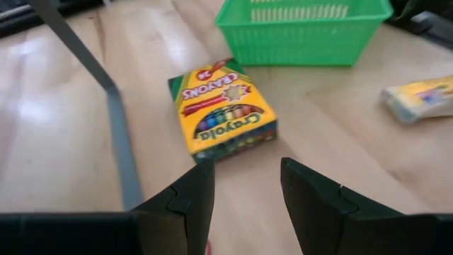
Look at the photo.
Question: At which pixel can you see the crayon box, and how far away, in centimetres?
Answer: <223, 106>, 19.4 cm

